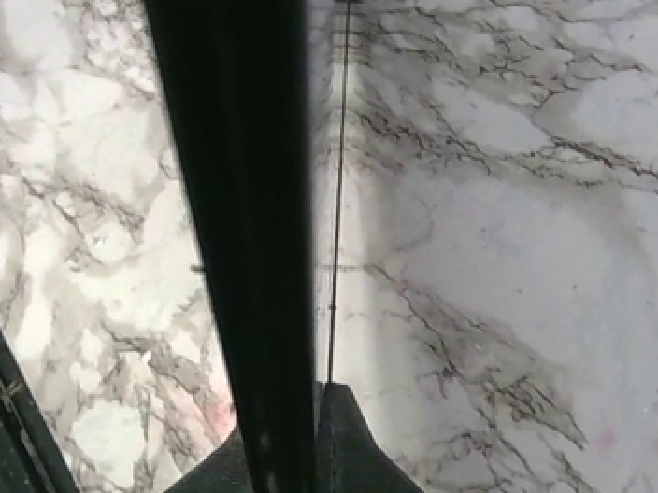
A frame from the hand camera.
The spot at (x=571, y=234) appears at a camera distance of 33.1 cm.
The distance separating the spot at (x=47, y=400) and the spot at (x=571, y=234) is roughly 30.3 cm.
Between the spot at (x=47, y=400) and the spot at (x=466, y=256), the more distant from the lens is the spot at (x=47, y=400).
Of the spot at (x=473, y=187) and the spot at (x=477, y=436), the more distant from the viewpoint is the spot at (x=473, y=187).
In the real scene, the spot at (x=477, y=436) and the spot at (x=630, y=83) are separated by 18.2 cm, point to point.
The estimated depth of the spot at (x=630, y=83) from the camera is 35.1 cm.
